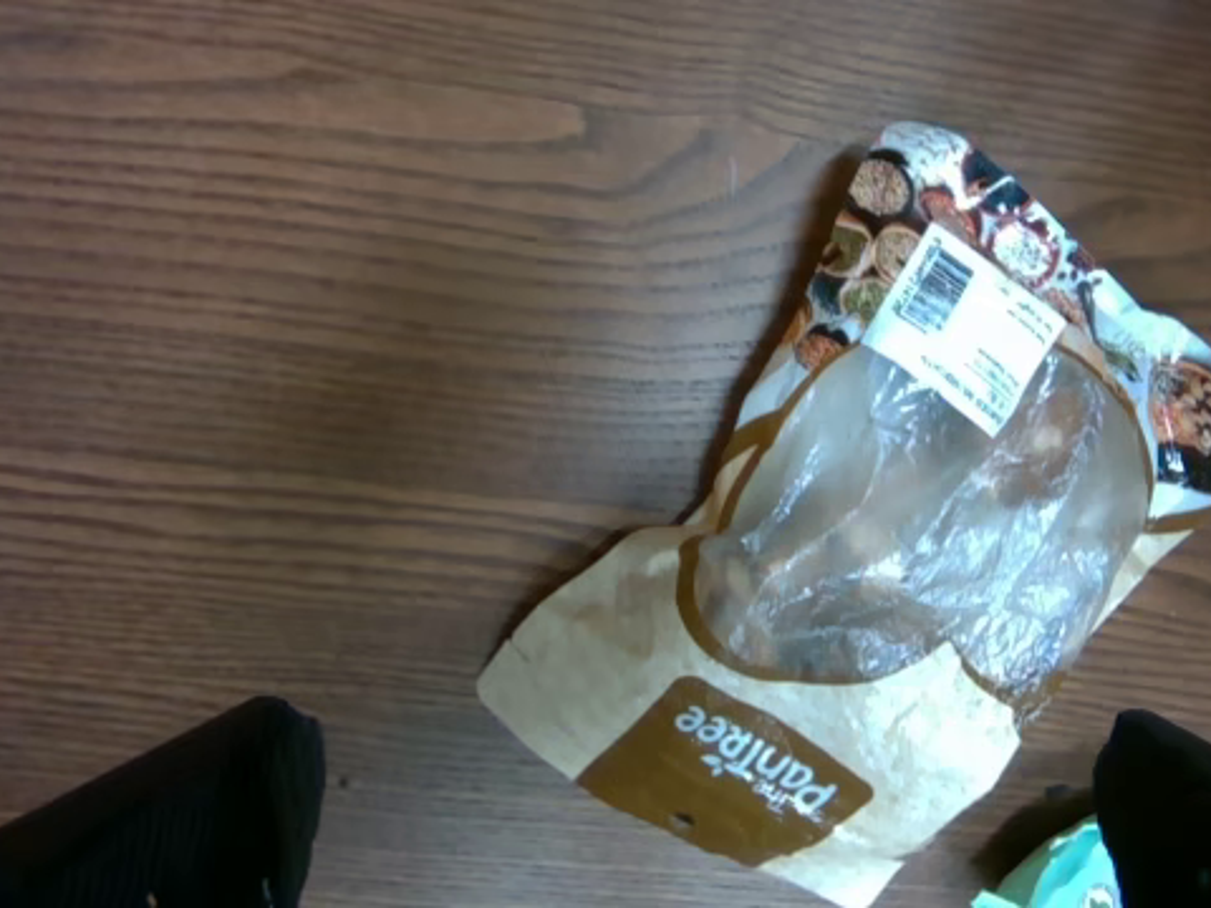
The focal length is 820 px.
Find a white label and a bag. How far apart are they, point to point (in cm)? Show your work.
White label: pixel (965, 329), depth: about 21.6 cm
Bag: pixel (780, 677), depth: about 22.1 cm
Offset in the image plane: about 10.5 cm
Depth offset = 22.1 - 21.6 = 0.5 cm
Straight-line distance = sqrt(offset in the image plane^2 + depth offset^2) = sqrt(10.5^2 + 0.5^2) = 10.5 cm
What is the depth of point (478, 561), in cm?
26.0
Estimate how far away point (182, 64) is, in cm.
24.0
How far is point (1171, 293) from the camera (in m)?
0.28
